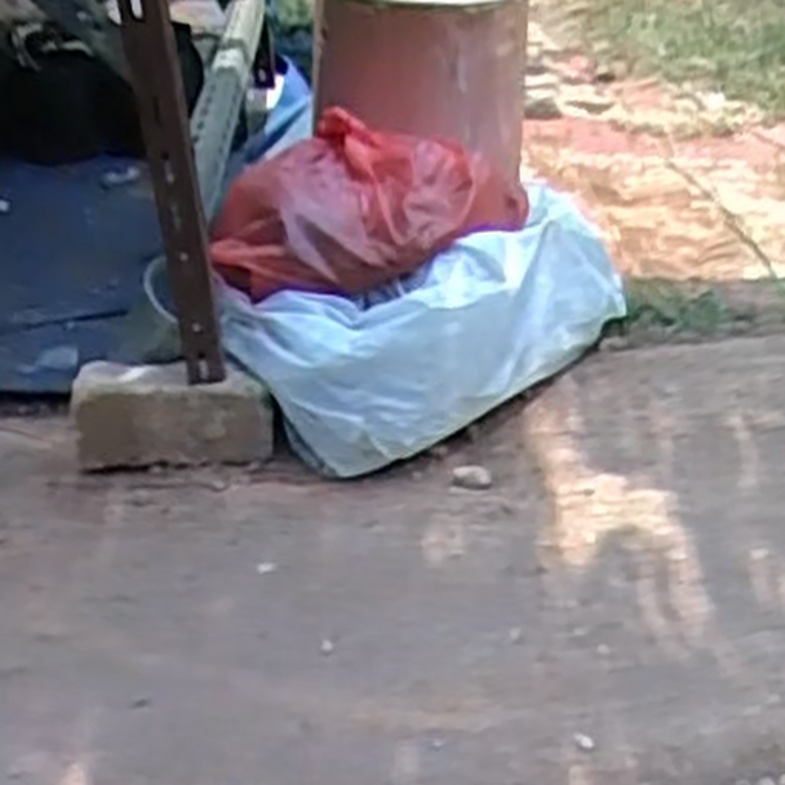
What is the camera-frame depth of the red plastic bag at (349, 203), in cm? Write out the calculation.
Edges: (214, 270), (483, 157)
Actual size across the view ~ 30.5 cm
Size in the image = sqrt((483 - 214)**2 + (270 - 157)**2) = 292 px
Focal length ~ 1210 px
Depth = focal length * actual size / size in the image = 1210 * 30.5 / 292 = 126.4 cm
